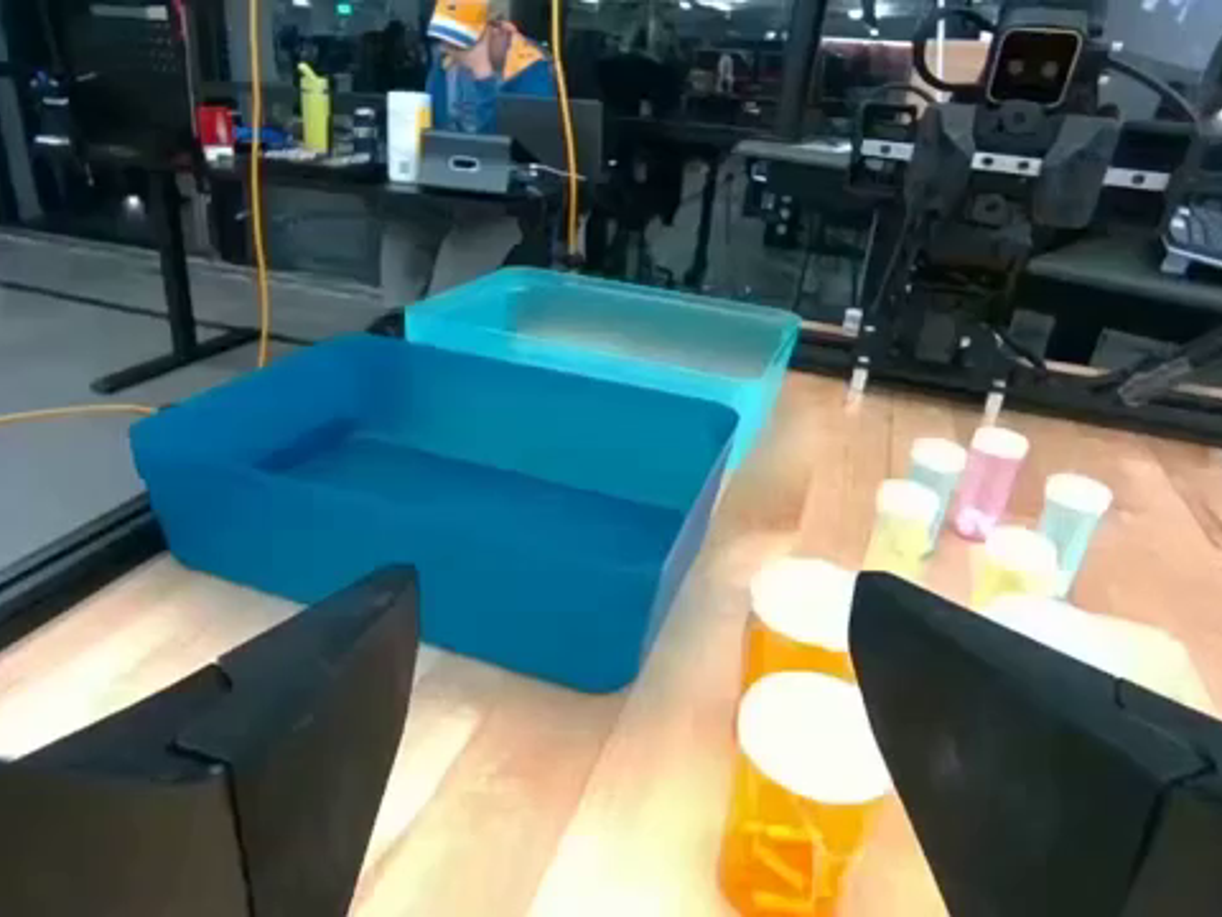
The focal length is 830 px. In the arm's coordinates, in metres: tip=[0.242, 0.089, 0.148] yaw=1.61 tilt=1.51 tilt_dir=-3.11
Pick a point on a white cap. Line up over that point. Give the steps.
White cap: at (808, 747)
Spot straight below the gripper: below the image
Offset right in the image ≈ 0.065 m
Offset up in the image ≈ 0.084 m
Image right, in the arm's axes = (cos(yaw), sin(yaw)) = (cos(1.61), sin(1.61)) = (-0.039, 0.999)
Image up, in the arm's axes = (-sin(yaw), cos(yaw)) = (-0.999, -0.039)
Move = offset right * image right + offset up * image up = 0.065 * (-0.039, 0.999) + 0.084 * (-0.999, -0.039) = (-0.086, 0.062) m
Target = tip + move = (0.242, 0.089) + (-0.086, 0.062) = (0.156, 0.151) m
Length of the move = sqrt((-0.086)^2 + 0.062^2) = 0.106 m
Lined up before moving (within 0.02 m)? 0.106 >= 0.02, so no
